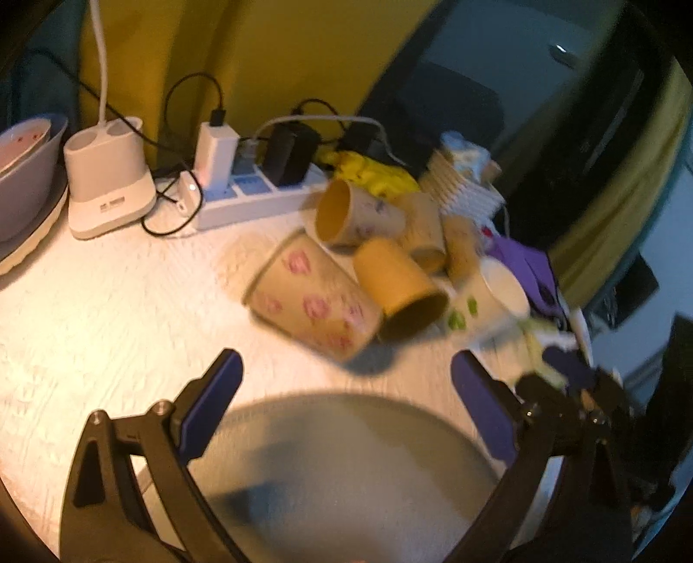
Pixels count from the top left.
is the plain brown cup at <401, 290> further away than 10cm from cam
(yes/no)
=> Yes.
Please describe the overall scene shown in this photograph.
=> A two-jawed gripper is positioned over a pale tabletop on which several paper cups lie tipped over in a cluster. Behind them are a power strip with chargers and cables plugged in, a woven basket and a bright yellow item. A yellow surface forms part of the background, and a dark, cluttered area is visible on the right.
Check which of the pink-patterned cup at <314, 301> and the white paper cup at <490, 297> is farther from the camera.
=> The white paper cup, it's more distant.
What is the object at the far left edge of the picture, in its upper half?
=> A stack of bowls or dishes
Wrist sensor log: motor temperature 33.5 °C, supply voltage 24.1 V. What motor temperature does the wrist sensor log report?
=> 33.5 °C
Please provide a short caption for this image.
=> Gripper approaching tipped-over paper cups on a table
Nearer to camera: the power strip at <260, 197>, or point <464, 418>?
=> Looks like point <464, 418>.
